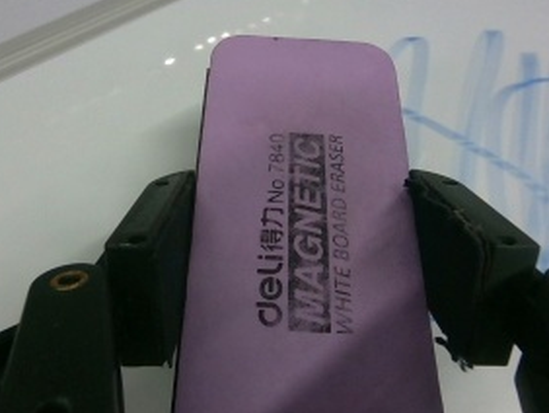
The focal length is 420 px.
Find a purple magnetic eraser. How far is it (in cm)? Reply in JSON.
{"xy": [308, 339], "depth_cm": 7.4}
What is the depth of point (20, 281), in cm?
12.6
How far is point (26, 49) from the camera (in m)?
0.166
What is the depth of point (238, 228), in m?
0.082
